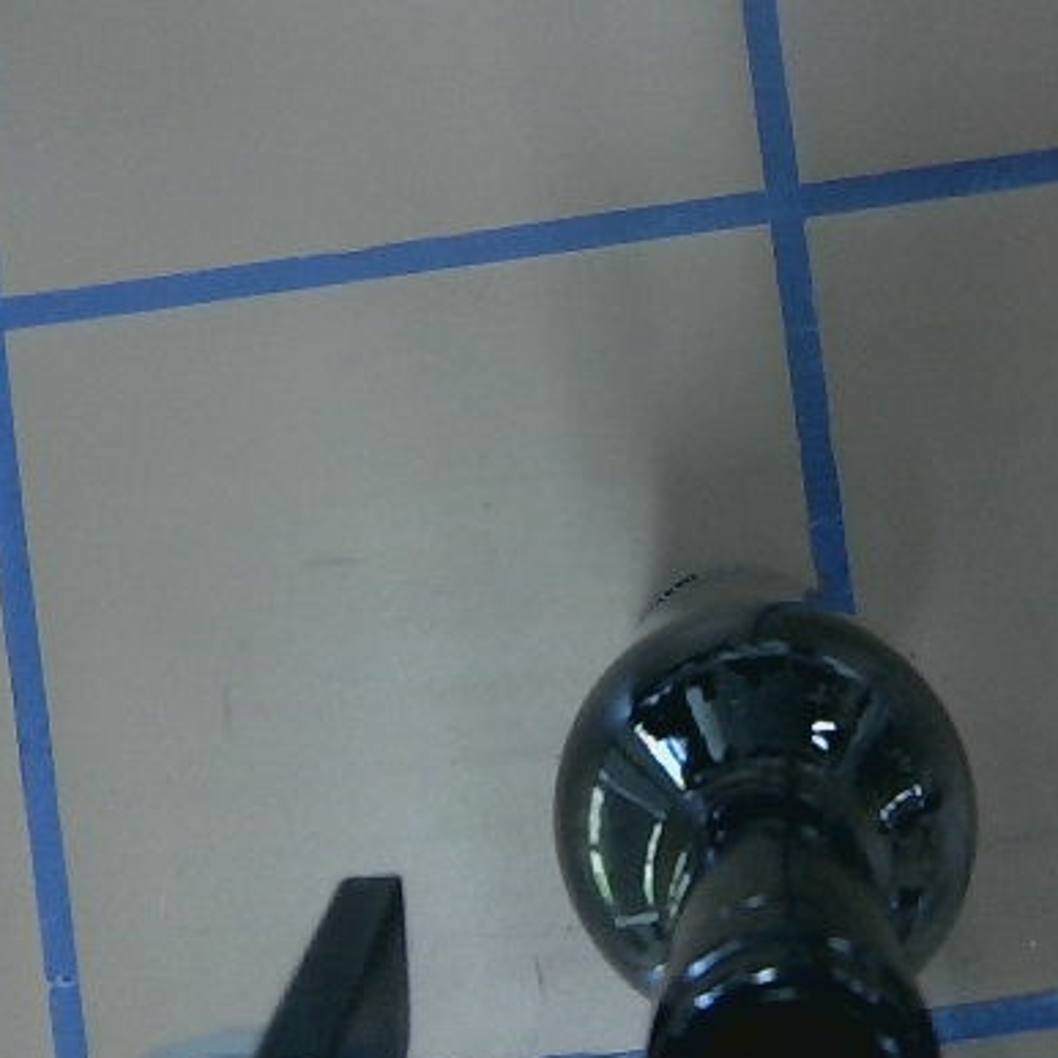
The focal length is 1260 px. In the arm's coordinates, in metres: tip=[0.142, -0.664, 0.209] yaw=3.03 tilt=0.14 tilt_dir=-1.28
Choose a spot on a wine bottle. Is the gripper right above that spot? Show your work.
Wine bottle: at (764, 761)
Going straight down, the gripper lands at: (731, 917)
Error right in the image: about 0.005 m
Error up in the image: about 0.015 m
Image right, in the arm's axes = (cos(yaw), sin(yaw)) = (cos(3.03), sin(3.03)) = (-0.994, 0.111)
Image up, in the arm's axes = (-sin(yaw), cos(yaw)) = (-0.111, -0.994)
Move = error right * image right + error up * image up = 0.005 * (-0.994, 0.111) + 0.015 * (-0.111, -0.994) = (-0.007, -0.014) m
Target = tip + move = (0.142, -0.664) + (-0.007, -0.014) = (0.135, -0.678) m
Distance to move = sqrt((-0.007)^2 + (-0.014)^2) = 0.016 m
Lined up (within 0.02 m)? 0.016 < 0.02, so yes
